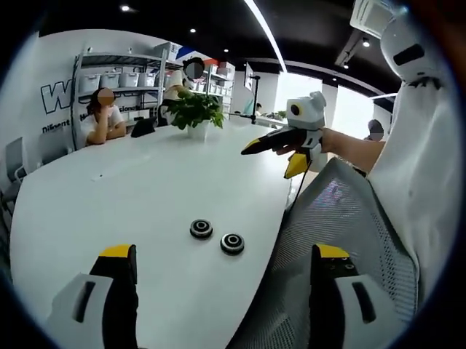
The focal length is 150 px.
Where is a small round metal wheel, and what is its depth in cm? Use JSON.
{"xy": [231, 243], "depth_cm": 25.2}
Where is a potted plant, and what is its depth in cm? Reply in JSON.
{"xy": [194, 110], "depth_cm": 83.2}
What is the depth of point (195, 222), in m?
0.290
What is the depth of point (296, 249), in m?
0.246
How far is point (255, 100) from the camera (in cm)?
203.8
